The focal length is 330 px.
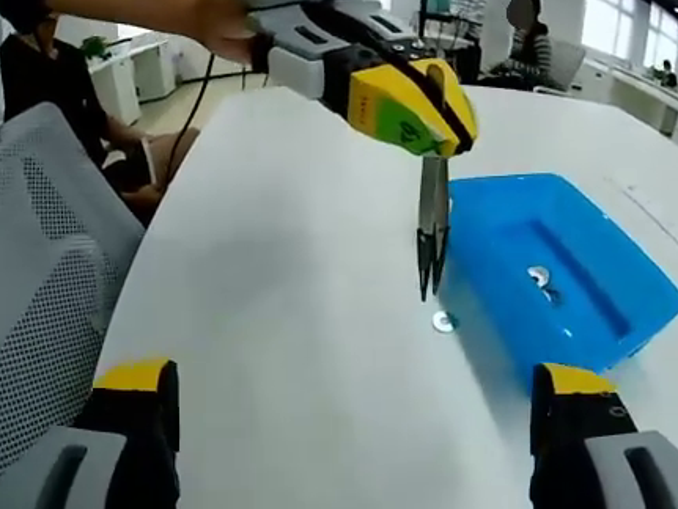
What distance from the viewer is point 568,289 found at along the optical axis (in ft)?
0.69

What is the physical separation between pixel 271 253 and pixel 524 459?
0.22 meters

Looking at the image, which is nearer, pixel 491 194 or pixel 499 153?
pixel 491 194

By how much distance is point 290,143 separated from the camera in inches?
16.08

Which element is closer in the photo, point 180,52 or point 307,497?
point 307,497

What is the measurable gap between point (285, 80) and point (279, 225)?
151 mm

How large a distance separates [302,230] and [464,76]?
2392mm

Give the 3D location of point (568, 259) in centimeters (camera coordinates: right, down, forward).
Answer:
(19.3, 1.0, 23.3)

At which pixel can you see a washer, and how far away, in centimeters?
(444, 321), 20.3 centimeters

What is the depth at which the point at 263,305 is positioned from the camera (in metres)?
0.22

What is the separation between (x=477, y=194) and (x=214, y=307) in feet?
0.69

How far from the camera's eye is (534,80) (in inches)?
64.97

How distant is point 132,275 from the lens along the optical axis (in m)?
0.23

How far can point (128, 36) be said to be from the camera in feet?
10.60

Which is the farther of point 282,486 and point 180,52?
point 180,52

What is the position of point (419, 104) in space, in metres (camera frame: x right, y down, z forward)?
(0.030, -0.056, 0.113)

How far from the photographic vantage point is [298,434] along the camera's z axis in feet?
0.50

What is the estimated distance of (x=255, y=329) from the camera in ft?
0.66
